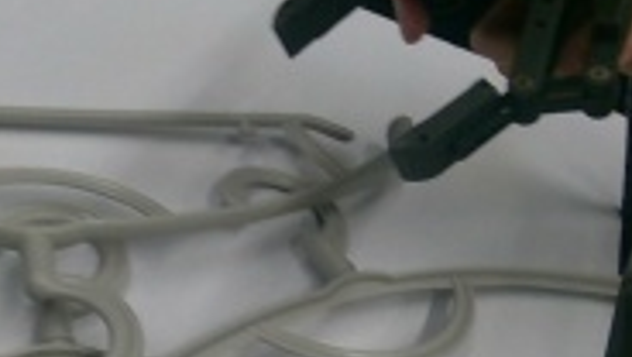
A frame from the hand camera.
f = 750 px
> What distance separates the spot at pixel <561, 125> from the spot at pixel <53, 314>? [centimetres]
approx 37 cm
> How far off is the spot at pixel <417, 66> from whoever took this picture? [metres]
0.53 m.
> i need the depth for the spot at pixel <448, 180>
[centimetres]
It's about 44 cm away.
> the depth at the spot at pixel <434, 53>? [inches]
Depth: 22 in.
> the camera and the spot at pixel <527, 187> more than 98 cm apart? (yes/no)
no
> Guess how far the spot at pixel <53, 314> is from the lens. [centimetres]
Estimated at 27 cm.
